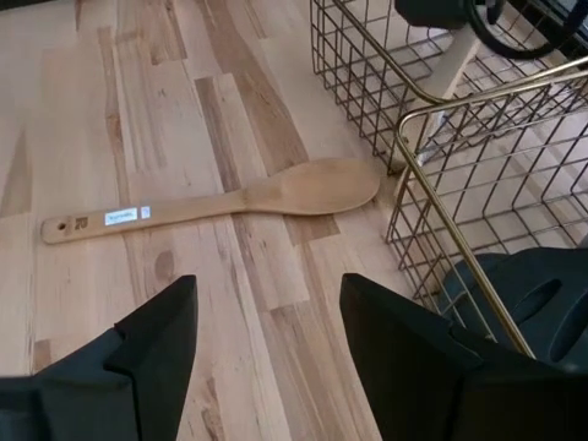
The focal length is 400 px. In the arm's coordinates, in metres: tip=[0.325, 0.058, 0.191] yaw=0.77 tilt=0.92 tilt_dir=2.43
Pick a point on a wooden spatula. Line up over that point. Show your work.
Wooden spatula: at (326, 185)
Spot straight below the gripper: (286, 397)
Error right in the picture ≈ 0.047 m
Error up in the picture ≈ 0.180 m
Picture right, in the arm's axes = (cos(yaw), sin(yaw)) = (cos(0.77), sin(0.77)) = (0.718, 0.696)
Picture up, in the arm's axes = (-sin(yaw), cos(yaw)) = (-0.696, 0.718)
Move = error right * picture right + error up * picture up = 0.047 * (0.718, 0.696) + 0.180 * (-0.696, 0.718) = (-0.092, 0.162) m
New position = tip + move = (0.325, 0.058) + (-0.092, 0.162) = (0.233, 0.220) m
Length of the move = sqrt((-0.092)^2 + 0.162^2) = 0.186 m
Lined up before the move (within 0.02 m)? 0.186 >= 0.02, so no
